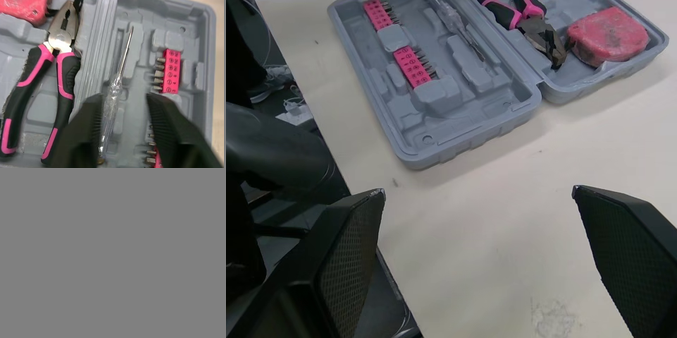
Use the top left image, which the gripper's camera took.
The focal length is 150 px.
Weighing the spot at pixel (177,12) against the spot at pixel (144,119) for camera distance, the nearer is the spot at pixel (144,119).
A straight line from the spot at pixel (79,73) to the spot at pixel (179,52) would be 10 cm long.
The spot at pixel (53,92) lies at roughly 14 cm from the camera.
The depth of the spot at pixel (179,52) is 15 cm.
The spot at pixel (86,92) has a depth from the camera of 14 cm.
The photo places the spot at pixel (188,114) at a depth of 15 cm.
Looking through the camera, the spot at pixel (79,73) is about 14 cm away.
